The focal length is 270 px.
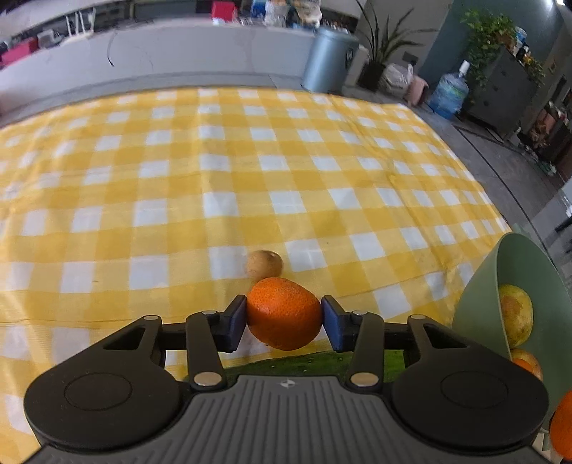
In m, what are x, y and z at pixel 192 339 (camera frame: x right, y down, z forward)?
(-0.031, 0.034, 0.080)

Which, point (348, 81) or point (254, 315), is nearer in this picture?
point (254, 315)

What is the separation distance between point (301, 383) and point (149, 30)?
60.88 inches

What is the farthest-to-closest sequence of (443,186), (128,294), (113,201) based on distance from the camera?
(443,186), (113,201), (128,294)

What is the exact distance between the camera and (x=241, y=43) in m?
1.147

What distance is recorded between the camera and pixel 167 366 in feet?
0.457

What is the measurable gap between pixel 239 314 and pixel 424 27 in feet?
7.864

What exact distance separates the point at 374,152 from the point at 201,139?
0.728 ft

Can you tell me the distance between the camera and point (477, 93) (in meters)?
1.711

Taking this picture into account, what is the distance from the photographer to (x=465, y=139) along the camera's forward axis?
1696 mm

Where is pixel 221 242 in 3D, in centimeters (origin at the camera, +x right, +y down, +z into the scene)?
(-5.1, 0.4, 20.2)

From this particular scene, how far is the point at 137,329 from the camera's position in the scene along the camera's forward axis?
0.082 meters

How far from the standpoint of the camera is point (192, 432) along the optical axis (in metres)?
0.040

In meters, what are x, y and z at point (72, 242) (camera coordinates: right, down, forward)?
(-0.176, 0.004, 0.167)

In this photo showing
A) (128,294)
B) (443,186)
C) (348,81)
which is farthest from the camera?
(348,81)

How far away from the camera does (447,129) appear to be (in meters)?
1.682

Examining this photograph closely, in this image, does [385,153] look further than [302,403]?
Yes

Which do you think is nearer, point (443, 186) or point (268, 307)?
point (268, 307)

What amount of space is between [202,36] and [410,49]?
161.5cm

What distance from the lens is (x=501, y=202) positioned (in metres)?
1.282

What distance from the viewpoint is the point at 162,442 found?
36 mm

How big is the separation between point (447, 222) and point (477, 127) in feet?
9.067

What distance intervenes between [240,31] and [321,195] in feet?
4.489
